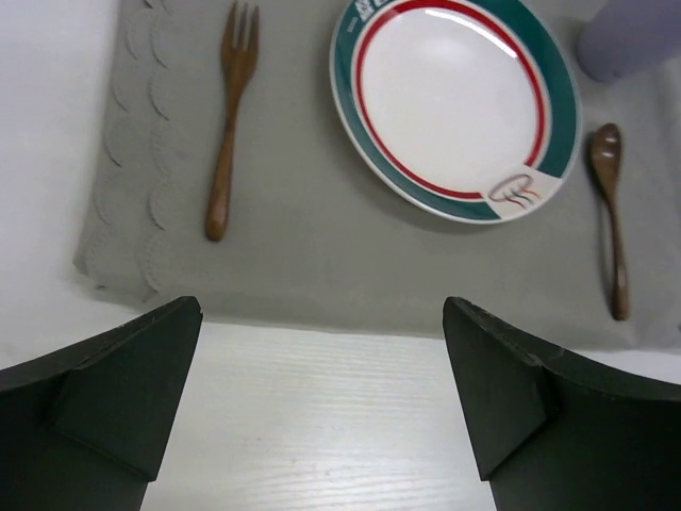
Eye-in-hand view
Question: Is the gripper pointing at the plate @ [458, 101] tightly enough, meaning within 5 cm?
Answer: Nope

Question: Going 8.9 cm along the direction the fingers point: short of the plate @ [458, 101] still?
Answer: Yep

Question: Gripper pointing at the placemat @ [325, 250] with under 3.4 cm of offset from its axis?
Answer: Nope

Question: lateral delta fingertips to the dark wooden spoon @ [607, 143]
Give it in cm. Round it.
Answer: The lateral offset of the dark wooden spoon @ [607, 143] from the gripper fingertips is 22 cm to the right.

